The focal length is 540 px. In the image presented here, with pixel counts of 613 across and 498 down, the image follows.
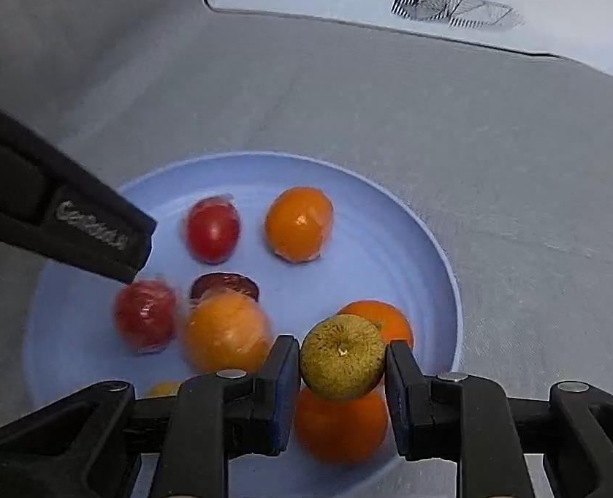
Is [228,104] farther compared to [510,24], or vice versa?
[510,24]

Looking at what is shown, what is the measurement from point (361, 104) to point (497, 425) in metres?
0.33

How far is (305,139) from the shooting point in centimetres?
35.6

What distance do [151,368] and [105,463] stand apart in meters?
0.18

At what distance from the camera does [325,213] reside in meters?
0.27

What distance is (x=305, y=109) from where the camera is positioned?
1.238ft

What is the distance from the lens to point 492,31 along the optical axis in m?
0.44

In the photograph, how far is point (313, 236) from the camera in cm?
26.8

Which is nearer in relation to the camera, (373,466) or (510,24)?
(373,466)

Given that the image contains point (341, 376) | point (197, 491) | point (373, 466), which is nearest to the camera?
point (197, 491)

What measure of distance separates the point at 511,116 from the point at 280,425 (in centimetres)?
33.3

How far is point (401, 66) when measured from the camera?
41.3 cm

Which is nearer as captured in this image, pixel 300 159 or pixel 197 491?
pixel 197 491

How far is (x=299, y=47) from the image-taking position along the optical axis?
1.431ft

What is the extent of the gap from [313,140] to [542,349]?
0.642ft

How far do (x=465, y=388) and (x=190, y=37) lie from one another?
435 millimetres

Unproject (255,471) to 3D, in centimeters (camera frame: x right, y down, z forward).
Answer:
(-2.2, 9.1, 21.0)

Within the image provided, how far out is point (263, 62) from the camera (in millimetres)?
422

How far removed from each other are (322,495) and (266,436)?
4.63 inches

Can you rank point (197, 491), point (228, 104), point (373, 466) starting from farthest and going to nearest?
point (228, 104), point (373, 466), point (197, 491)

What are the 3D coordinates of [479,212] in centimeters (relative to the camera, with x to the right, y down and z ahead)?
(10.1, -2.1, 30.8)

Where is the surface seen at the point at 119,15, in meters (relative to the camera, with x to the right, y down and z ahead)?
(-0.146, -0.176, 0.375)

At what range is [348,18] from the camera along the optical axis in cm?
46.9
